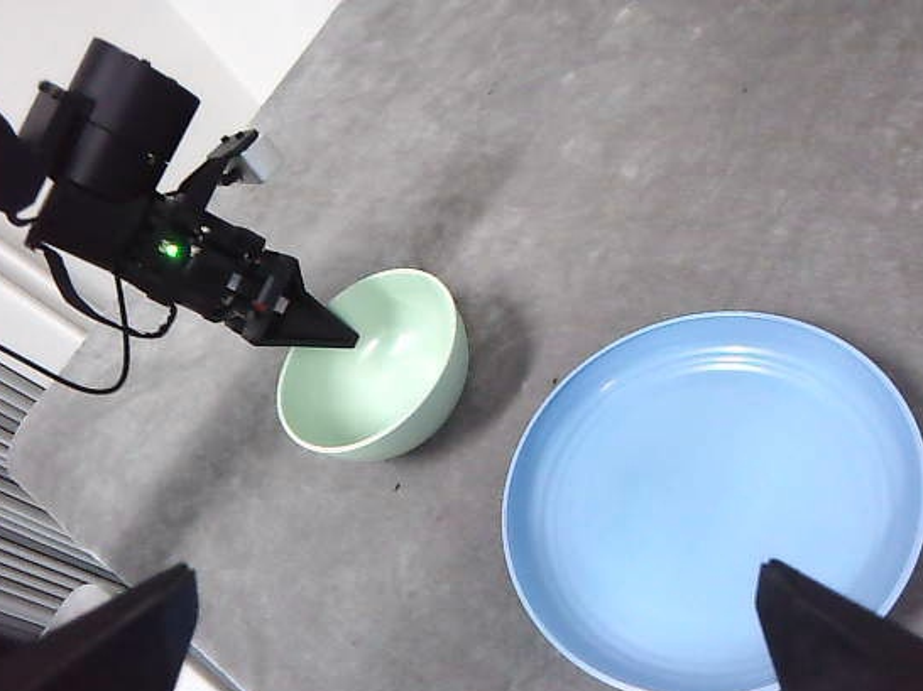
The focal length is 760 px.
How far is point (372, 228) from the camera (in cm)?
64.0
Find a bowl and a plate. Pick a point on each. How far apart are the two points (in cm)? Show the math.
Bowl: at (377, 370), depth ≈ 53.4 cm
Plate: at (717, 500), depth ≈ 37.4 cm
Offset in the image plane ≈ 20.0 cm
Depth offset = 53.4 - 37.4 = 16.0 cm
Straight-line distance = sqrt(offset in the image plane^2 + depth offset^2) = sqrt(20.0^2 + 16.0^2) = 25.6 cm
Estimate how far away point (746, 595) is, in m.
0.35
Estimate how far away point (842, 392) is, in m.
0.36
